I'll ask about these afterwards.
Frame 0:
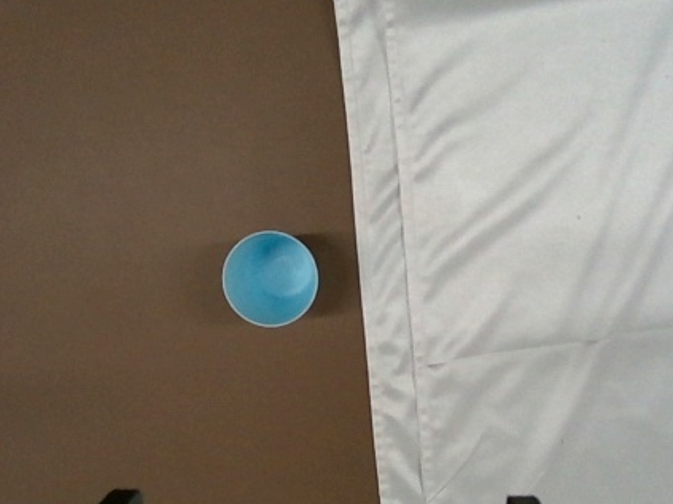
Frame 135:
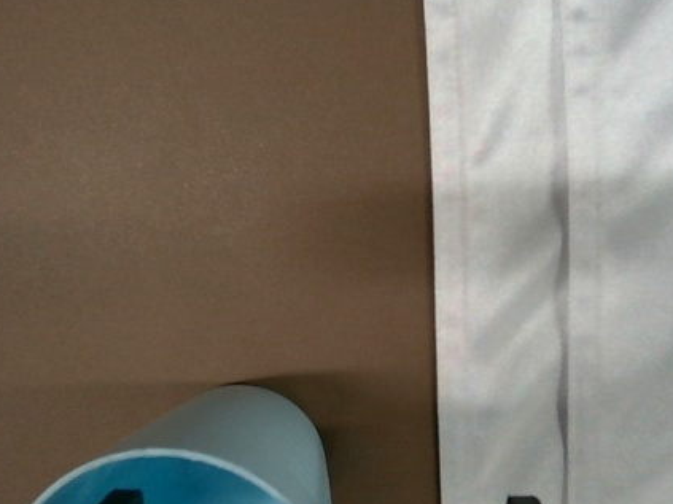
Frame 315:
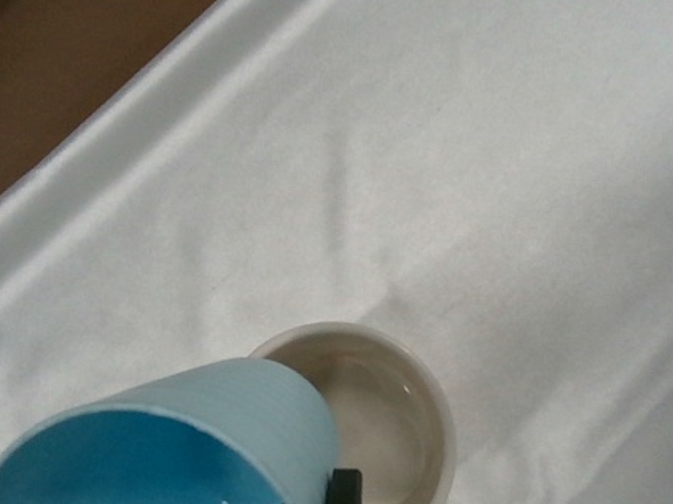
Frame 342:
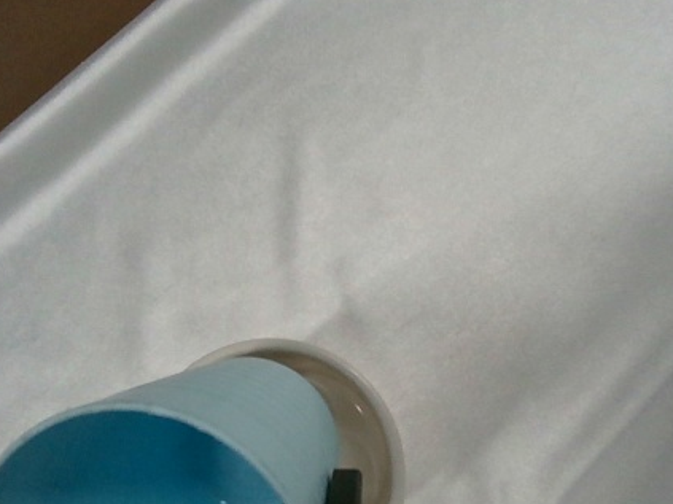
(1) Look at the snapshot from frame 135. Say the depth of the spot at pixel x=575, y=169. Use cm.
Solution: 19.8 centimeters
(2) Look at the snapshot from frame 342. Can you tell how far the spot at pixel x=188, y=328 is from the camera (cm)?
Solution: 31.3 centimeters
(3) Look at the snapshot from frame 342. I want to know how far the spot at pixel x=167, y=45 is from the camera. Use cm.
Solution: 34.5 centimeters
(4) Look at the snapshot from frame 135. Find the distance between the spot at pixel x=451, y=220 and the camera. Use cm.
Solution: 20.3 centimeters
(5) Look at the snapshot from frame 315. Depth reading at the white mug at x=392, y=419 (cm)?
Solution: 30.8 centimeters
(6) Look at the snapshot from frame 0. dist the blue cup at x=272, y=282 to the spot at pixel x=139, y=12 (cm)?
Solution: 26.9 centimeters
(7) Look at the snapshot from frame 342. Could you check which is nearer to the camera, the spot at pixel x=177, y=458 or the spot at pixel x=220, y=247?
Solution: the spot at pixel x=177, y=458
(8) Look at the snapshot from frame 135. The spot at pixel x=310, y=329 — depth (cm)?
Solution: 20.9 centimeters
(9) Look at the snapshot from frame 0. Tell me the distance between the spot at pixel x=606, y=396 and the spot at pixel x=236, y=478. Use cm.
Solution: 36.5 centimeters
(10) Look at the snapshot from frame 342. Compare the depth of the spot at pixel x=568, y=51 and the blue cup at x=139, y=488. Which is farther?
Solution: the spot at pixel x=568, y=51
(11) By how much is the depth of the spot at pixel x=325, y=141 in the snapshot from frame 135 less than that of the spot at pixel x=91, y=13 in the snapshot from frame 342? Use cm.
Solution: 16.2 centimeters
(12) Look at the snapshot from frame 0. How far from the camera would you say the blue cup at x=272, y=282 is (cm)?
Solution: 57.8 centimeters
